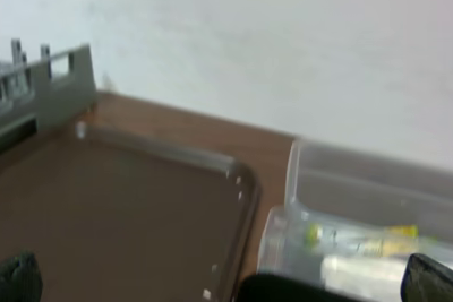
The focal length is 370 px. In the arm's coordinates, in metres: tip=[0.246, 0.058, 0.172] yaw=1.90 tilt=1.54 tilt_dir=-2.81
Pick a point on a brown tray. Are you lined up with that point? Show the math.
Brown tray: at (127, 207)
Spot straight below the gripper: below the picture
Gap right in the picture ≈ -0.083 m
Gap up in the picture ≈ 0.257 m
Picture right, in the arm's axes = (cos(yaw), sin(yaw)) = (cos(1.90), sin(1.90)) = (-0.323, 0.946)
Picture up, in the arm's axes = (-sin(yaw), cos(yaw)) = (-0.946, -0.323)
Move = gap right × picture right + gap up × picture up = -0.083 × (-0.323, 0.946) + 0.257 × (-0.946, -0.323) = (-0.216, -0.162) m
New position = tip + move = (0.246, 0.058) + (-0.216, -0.162) = (0.030, -0.104) m
Length of the move = √((-0.216)² + (-0.162)²) = 0.270 m
Lined up (within 0.02 m)? 0.270 ≥ 0.02, so no
